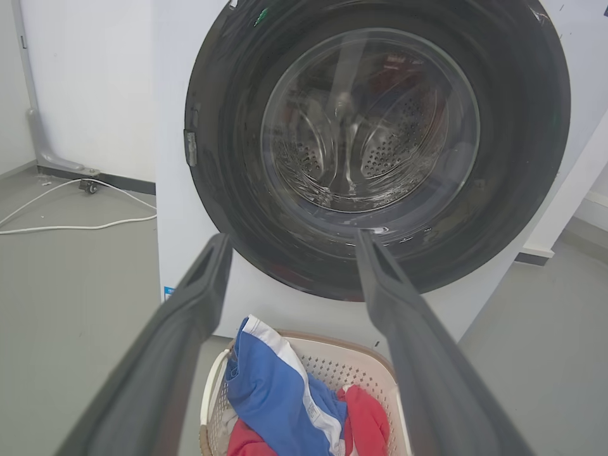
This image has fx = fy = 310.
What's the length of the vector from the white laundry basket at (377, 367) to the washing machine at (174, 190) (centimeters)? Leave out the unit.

45.9

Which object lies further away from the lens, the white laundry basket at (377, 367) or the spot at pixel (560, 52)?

white laundry basket at (377, 367)

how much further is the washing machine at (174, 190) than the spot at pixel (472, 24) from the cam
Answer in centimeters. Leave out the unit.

16.6

